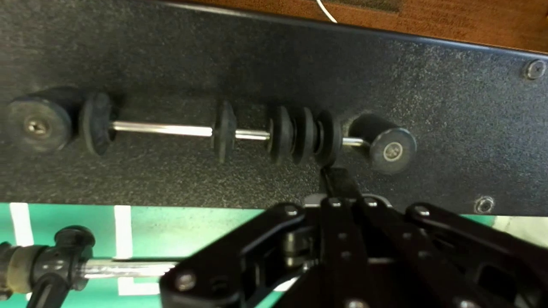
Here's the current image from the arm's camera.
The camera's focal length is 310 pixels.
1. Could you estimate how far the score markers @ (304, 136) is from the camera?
Approx. 16.1 centimetres.
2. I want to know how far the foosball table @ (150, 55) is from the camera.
Approx. 15.9 centimetres.
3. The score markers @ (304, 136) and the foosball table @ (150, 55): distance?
Approx. 8.8 centimetres.
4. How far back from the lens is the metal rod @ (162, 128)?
Approx. 15.1 centimetres.
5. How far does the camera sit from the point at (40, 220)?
Approx. 28.1 centimetres.
